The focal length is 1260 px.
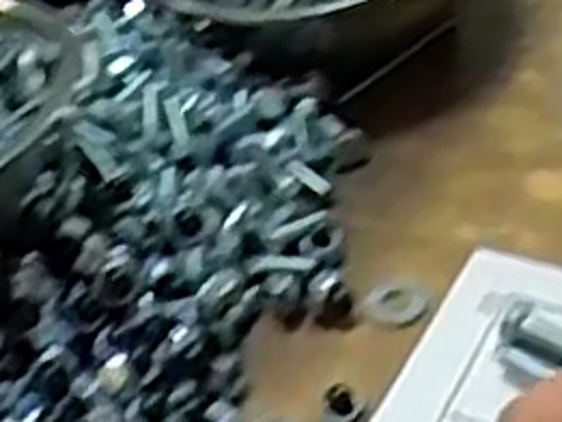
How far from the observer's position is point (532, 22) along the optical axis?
24.91 inches

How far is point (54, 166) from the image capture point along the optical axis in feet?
1.74

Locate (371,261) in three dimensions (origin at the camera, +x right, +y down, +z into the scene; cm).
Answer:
(3.8, 2.1, 52.4)

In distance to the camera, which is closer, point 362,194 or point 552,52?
point 362,194

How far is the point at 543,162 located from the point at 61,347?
0.23 metres

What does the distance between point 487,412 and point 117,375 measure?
0.425 feet

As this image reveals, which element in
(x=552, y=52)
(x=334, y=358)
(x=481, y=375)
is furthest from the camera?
(x=552, y=52)

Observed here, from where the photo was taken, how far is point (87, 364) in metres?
0.46

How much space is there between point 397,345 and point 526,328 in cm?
6.3

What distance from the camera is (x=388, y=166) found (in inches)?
22.19

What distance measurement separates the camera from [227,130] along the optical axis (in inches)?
22.24

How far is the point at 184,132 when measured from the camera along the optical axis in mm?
555

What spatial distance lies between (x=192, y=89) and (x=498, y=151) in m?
0.14

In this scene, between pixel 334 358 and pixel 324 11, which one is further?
pixel 324 11

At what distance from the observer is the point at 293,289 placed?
1.639ft

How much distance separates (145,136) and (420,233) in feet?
0.42

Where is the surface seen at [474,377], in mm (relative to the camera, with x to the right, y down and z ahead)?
(67, 58, 440)

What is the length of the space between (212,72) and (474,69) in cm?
13.2

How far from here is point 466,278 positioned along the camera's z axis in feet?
1.58

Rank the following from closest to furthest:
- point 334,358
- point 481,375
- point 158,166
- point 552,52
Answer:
point 481,375 < point 334,358 < point 158,166 < point 552,52

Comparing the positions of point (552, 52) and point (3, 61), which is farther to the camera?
point (552, 52)

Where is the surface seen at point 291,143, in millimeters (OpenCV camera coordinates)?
(5, -31, 576)

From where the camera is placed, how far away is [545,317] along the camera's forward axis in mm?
446
